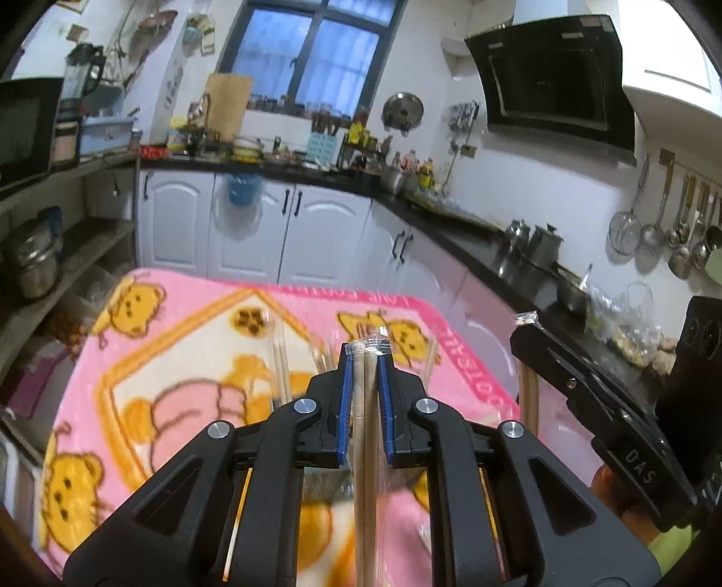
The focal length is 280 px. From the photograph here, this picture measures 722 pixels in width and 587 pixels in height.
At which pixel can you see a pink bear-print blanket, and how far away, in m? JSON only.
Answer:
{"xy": [181, 343], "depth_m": 0.391}

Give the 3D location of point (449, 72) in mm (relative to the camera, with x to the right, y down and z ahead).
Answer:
(683, -1662, 1602)

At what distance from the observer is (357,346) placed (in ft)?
0.383

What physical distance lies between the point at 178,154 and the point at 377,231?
1129 millimetres

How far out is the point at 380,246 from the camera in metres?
1.316

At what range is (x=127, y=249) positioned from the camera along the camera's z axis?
107.8cm

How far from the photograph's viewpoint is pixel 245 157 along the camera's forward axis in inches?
51.07

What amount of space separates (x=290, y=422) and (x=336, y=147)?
1.926 metres

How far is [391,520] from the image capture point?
0.243m

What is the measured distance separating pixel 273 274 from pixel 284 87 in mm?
1310

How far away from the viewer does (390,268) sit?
1212mm

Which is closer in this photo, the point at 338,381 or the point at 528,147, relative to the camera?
the point at 338,381

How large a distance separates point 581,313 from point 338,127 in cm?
178.1

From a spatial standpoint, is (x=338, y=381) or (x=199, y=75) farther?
(x=199, y=75)

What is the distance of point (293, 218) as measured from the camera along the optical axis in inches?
53.68

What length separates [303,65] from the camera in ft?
4.819

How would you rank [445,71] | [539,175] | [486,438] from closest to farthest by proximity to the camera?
[486,438] → [539,175] → [445,71]

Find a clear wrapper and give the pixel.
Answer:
(363, 434)

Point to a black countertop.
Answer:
[451,226]

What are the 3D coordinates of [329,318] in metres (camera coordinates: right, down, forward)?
(-0.068, 0.065, 0.591)
